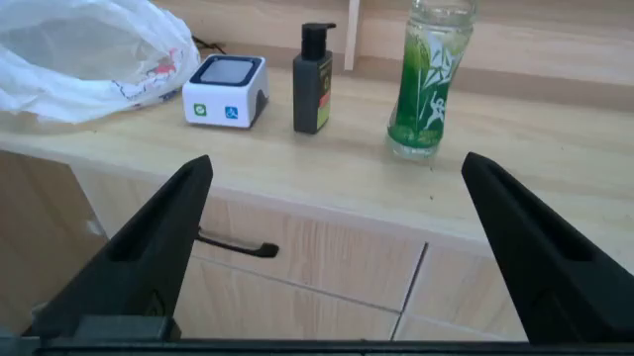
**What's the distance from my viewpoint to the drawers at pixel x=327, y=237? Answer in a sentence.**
Relative to the camera, the drawers at pixel x=327, y=237 sits at a depth of 34.8cm.

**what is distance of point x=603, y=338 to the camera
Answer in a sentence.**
From the lens, point x=603, y=338 is about 6.2cm away.

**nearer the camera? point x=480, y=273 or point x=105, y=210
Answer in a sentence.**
Between point x=480, y=273 and point x=105, y=210, the one closer to the camera is point x=480, y=273.

